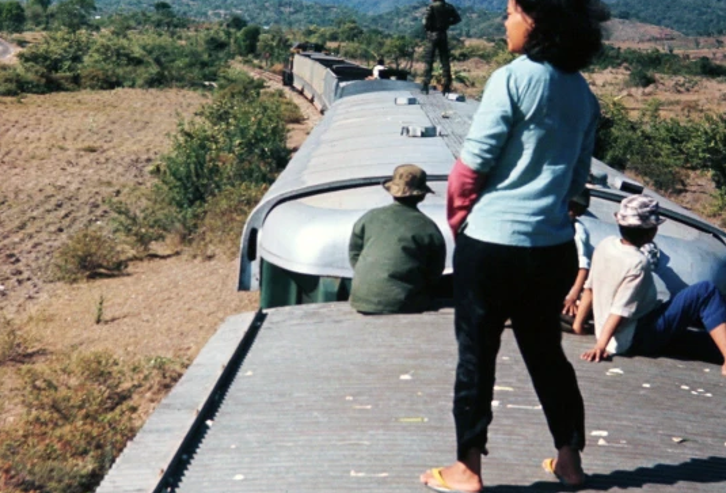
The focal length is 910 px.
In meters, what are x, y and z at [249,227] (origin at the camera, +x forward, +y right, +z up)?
(7.02, -0.88, 0.15)

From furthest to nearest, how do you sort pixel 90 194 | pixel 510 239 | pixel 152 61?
pixel 152 61
pixel 90 194
pixel 510 239

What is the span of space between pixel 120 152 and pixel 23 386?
1533 cm

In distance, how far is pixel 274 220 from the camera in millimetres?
6675

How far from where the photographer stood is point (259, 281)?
6.97 m

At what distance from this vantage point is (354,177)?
23.3 feet

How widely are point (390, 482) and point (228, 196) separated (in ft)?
36.8

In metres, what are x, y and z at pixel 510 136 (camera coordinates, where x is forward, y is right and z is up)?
(3.26, 0.52, 0.39)

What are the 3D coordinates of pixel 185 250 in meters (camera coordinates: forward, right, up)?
(13.67, -2.68, -0.06)

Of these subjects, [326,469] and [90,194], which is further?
[90,194]

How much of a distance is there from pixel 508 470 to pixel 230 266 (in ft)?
27.9

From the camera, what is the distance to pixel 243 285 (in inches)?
278

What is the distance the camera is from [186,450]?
12.9ft

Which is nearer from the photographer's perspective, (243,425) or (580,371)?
(243,425)

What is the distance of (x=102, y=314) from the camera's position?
10.4 m

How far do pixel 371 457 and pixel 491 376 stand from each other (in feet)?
2.39

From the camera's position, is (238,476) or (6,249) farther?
(6,249)

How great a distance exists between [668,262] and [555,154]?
2959 mm

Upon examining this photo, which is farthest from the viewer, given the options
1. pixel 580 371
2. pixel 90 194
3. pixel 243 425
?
pixel 90 194

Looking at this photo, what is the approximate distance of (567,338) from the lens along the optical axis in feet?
18.2

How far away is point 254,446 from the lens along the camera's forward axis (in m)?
3.99

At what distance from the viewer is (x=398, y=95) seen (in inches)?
484

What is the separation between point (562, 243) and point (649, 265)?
200 cm
